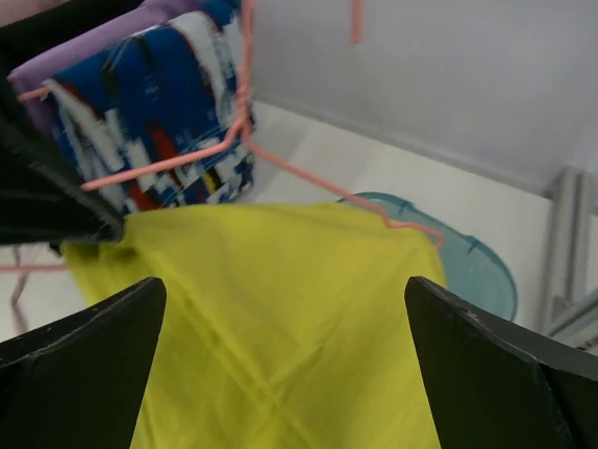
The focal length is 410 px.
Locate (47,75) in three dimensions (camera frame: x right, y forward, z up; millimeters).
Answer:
(-225, 360, 133)

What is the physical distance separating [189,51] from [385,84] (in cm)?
36.4

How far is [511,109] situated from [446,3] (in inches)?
7.21

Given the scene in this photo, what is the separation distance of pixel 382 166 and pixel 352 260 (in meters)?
0.40

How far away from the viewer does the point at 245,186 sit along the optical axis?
611 mm

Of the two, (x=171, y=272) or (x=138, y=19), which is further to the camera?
(x=138, y=19)

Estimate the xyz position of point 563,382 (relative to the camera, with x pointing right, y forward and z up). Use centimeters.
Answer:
(4.3, 6.6, -2.6)

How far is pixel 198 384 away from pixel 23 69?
313mm

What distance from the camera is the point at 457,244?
1.835 ft

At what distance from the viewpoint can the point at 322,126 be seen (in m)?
0.75

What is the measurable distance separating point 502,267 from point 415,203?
17.3 cm

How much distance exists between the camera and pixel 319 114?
2.551ft

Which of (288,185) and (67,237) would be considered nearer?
(67,237)

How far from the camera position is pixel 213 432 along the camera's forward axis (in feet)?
0.82

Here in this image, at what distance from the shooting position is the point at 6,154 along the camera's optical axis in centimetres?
19.3

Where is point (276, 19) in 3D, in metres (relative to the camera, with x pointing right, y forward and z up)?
(-0.037, 0.678, 0.341)

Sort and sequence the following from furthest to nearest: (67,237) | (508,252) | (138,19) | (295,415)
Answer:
1. (508,252)
2. (138,19)
3. (295,415)
4. (67,237)

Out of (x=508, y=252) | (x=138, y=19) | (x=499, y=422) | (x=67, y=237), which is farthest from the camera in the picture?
(x=508, y=252)

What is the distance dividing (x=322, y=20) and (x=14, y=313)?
2.026 feet

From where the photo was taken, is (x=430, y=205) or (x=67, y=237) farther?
(x=430, y=205)

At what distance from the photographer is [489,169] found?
696 millimetres

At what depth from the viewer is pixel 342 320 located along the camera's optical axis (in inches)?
11.50

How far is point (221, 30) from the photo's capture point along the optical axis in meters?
0.45
